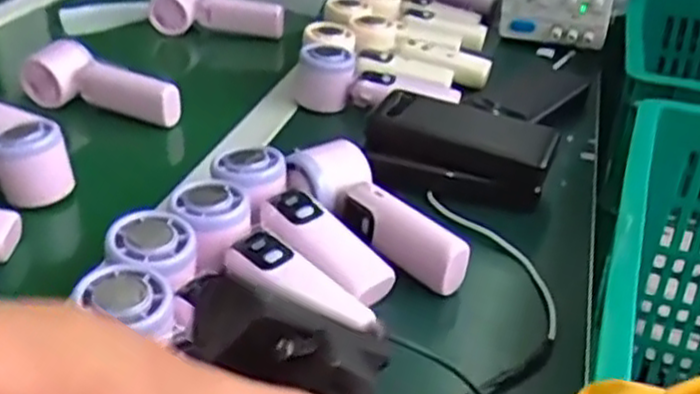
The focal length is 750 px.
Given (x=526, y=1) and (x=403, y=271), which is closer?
(x=403, y=271)

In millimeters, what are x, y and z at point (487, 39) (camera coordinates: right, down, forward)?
(173, -199, 941)

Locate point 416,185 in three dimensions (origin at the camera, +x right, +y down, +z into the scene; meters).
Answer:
(0.056, -0.010, 0.630)

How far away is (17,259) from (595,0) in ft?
2.265

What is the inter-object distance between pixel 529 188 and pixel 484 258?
3.10 inches

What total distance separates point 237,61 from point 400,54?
0.846 feet

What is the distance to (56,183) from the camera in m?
0.602

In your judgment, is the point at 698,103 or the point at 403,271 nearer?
the point at 403,271

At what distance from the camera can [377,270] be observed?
50.4cm

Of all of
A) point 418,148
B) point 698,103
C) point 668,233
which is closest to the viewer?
point 418,148

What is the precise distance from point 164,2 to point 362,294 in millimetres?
610

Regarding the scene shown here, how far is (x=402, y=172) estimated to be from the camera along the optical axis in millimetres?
628

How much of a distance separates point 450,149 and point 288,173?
132mm

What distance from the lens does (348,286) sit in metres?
0.486

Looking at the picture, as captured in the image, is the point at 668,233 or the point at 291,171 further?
the point at 668,233

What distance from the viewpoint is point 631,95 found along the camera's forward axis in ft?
2.491

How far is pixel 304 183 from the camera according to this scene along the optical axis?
558 mm

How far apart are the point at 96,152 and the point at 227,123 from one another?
274 millimetres

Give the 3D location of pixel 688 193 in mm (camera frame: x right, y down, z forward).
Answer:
(321, -3, 708)

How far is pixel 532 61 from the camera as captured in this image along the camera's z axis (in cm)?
90.8

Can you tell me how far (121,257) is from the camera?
45.7 centimetres

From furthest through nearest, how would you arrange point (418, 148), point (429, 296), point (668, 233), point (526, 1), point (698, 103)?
1. point (526, 1)
2. point (668, 233)
3. point (698, 103)
4. point (418, 148)
5. point (429, 296)

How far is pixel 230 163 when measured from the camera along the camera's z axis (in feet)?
1.834
